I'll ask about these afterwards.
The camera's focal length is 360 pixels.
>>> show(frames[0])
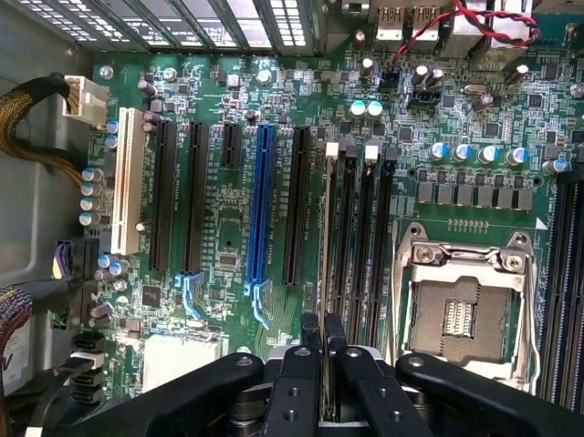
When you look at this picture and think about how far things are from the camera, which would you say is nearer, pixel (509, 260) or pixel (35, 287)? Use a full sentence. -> In this photo, of pixel (509, 260) and pixel (35, 287), the one closer to the camera is pixel (35, 287).
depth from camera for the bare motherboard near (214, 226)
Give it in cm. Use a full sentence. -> The bare motherboard near (214, 226) appears at a camera distance of 21.6 centimeters.
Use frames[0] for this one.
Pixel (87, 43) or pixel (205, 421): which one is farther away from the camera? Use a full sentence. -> As for pixel (87, 43) and pixel (205, 421), the farther away is pixel (87, 43).
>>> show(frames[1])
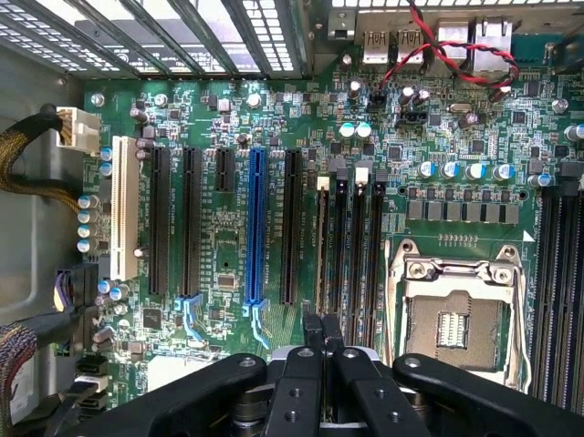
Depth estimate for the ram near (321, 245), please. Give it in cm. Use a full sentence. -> The range from the camera to the ram near (321, 245) is 20.8 centimeters.
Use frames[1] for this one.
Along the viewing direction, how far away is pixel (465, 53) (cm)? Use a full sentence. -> Pixel (465, 53) lies at roughly 17.3 centimeters from the camera.
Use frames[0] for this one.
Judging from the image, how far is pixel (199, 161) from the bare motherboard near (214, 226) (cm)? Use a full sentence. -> Going straight from pixel (199, 161) to the bare motherboard near (214, 226) covers 4.0 centimeters.
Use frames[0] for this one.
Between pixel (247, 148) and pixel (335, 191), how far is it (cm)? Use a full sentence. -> The actual distance between pixel (335, 191) and pixel (247, 148) is close to 5.7 centimeters.
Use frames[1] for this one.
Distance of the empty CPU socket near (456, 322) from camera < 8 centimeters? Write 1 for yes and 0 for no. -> 0
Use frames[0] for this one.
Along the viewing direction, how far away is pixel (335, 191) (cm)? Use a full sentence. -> The photo places pixel (335, 191) at a depth of 20.3 centimeters.
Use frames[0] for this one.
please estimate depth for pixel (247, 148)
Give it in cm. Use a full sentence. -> From where the picture was taken, pixel (247, 148) is about 21.2 centimeters away.
